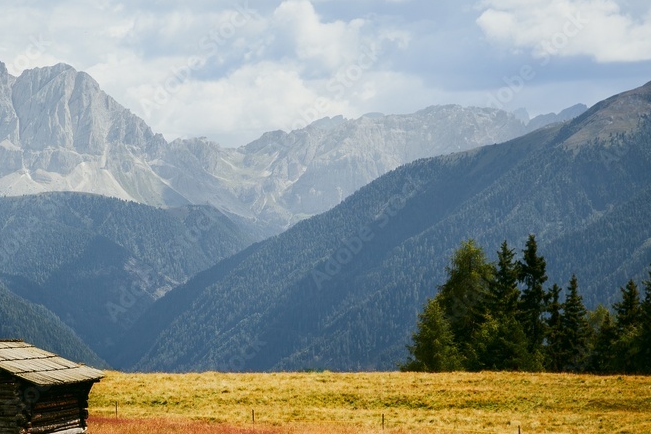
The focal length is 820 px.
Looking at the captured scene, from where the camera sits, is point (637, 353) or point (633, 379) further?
point (637, 353)

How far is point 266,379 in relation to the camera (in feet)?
197

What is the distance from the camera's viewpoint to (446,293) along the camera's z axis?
7746cm

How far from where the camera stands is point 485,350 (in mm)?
70328

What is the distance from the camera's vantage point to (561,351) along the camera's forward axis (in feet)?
251

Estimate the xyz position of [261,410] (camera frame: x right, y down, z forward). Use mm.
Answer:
(-3667, 11129, 46613)

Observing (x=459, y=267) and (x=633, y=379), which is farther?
(x=459, y=267)

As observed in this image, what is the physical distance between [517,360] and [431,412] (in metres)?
23.9

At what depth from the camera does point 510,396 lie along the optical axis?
4996cm

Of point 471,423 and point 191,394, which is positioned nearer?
point 471,423

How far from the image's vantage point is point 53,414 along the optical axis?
98.7 feet

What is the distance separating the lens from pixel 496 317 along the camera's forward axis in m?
73.3

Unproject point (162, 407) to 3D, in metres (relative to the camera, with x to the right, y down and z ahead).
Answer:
(-9.57, 11.21, 47.27)

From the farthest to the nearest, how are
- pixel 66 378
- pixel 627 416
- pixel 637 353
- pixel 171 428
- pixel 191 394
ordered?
pixel 637 353, pixel 191 394, pixel 627 416, pixel 171 428, pixel 66 378

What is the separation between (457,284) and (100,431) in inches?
1843

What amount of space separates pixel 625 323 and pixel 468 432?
1698 inches

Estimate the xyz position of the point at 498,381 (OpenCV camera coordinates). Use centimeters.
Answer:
(1144, 1096, 5523)

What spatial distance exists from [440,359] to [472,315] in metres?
5.70

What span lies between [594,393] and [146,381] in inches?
1196

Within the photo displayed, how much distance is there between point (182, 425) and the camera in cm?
3819

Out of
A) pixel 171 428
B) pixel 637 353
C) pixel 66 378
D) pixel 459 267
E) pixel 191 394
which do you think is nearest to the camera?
pixel 66 378

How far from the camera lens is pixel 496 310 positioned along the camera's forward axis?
242 ft

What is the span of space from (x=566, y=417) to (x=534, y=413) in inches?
82.0
